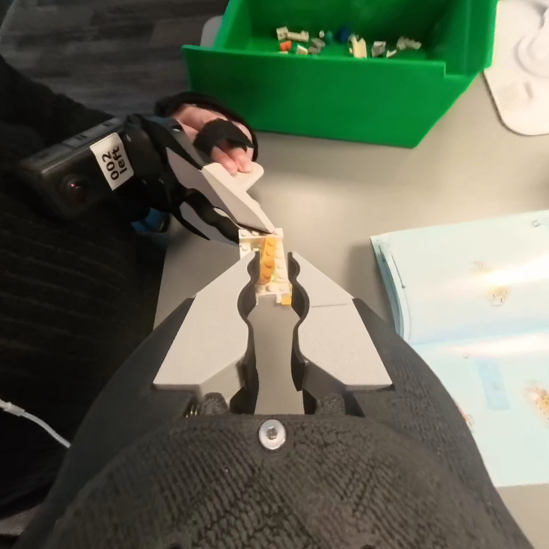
- deeper object, the spot at (127, 62) vs the spot at (463, 393): the spot at (127, 62)
- range to the spot at (38, 44): 150.3 centimeters
- range offset the spot at (349, 209) behind the spot at (33, 159): 11.9 centimeters
